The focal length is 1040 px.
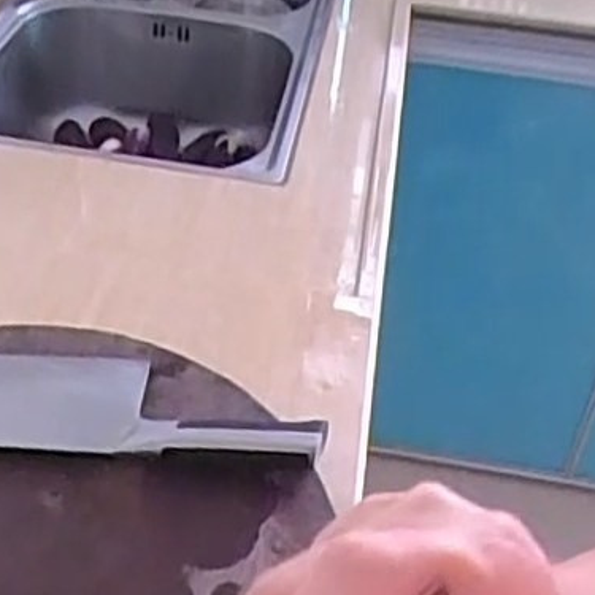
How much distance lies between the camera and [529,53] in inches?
49.80

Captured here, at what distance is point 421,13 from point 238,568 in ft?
2.916

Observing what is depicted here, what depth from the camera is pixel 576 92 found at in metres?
1.282

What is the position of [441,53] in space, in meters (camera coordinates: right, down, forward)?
(0.173, -0.293, 1.262)

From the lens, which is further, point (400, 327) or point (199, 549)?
point (400, 327)

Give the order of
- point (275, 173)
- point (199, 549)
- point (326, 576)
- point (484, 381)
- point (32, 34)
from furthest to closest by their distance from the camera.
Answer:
point (484, 381), point (32, 34), point (275, 173), point (199, 549), point (326, 576)

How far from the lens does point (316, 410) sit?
0.690m

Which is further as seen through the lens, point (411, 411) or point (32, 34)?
point (411, 411)

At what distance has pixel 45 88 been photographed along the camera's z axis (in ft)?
4.069

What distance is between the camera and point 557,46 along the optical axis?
4.163 feet

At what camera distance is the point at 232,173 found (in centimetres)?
93.3

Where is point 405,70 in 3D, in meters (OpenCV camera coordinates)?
(0.129, -0.273, 1.265)

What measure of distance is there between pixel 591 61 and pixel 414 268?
339mm

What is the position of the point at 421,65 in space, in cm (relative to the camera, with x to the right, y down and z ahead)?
(14.6, -27.5, 124.6)

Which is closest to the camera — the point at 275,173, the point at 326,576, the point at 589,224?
the point at 326,576

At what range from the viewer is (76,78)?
4.273 feet

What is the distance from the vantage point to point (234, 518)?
0.580m

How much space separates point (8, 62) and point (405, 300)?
60.5 centimetres

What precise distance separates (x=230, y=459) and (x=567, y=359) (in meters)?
1.050

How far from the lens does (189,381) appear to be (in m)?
0.654

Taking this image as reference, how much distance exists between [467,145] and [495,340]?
33.5 centimetres

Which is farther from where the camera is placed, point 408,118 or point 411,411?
point 411,411

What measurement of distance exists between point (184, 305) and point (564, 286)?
0.850 metres
